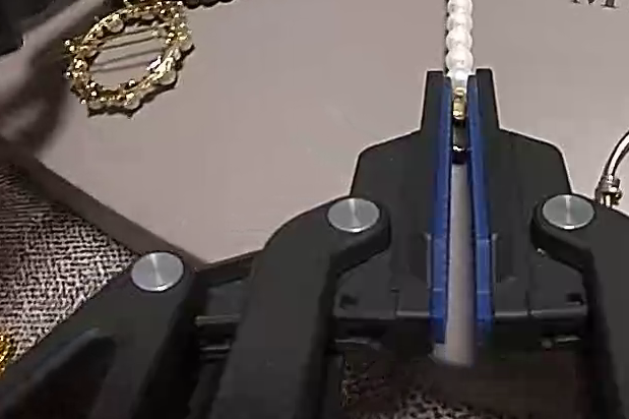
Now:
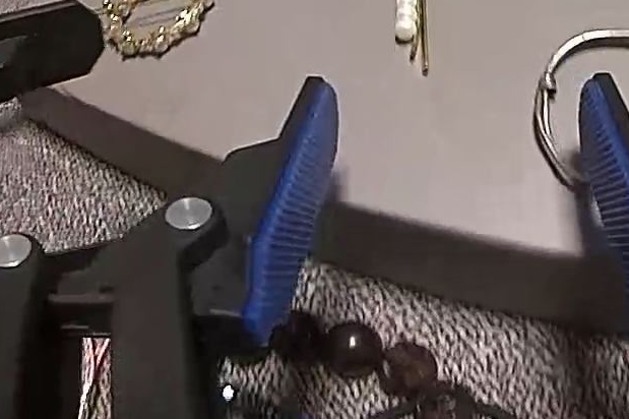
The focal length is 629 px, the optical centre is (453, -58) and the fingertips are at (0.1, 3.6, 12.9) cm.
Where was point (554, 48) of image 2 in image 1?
[618, 134]
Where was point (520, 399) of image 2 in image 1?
out of view
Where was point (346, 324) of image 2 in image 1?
out of view
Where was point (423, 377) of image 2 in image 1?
out of view
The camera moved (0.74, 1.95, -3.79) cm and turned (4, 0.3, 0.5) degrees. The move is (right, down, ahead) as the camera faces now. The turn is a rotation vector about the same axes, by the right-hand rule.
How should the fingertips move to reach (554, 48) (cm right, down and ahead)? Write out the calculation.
Match in image 1: (618, 134)
Lens distortion: significant, but it mostly cancels in the depth
Without the rotation = (618, 134) rotated by (-4, -0.3, -0.5) degrees = (620, 181)
Disparity in y = 181 − 48 = 133 px
Pixels from centre = 181 − (-58) = 239 px
Depth = (focal length × move down − pixels from centre × move ahead) ÷ disparity = (629 × 1.95 − 239 × (-3.79)) ÷ 133 = (1226.55 − (-905.81)) ÷ 133 = 2132.36 ÷ 133 = 16.0 cm
Right of the camera = (x − centre x) × depth ÷ focal length = (554 − 453) × 16.0 ÷ 629 = 2.6 cm
Down from the camera = (y − centre y) × depth ÷ focal length = (48 − (-58)) × 16.0 ÷ 629 = 2.7 cm
Offset = (right, down, depth) − fingertips = (2.6, 2.7, 16.0) − (0.1, 3.6, 12.9) = (2.5, -0.9, 3.1) cm
Between the fingers? no
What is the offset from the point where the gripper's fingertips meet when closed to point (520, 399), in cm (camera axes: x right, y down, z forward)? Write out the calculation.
Match in image 1: out of view, so can't triangulate
Estimated depth ≈ 11.6 cm
Right of the camera ≈ 1.5 cm
Down from the camera ≈ 10.5 cm
Offset = (right, down, depth) − fingertips = (1.5, 10.5, 11.6) − (0.1, 3.6, 12.9) = (1.4, 6.9, -1.3) cm
Between the fingers? no
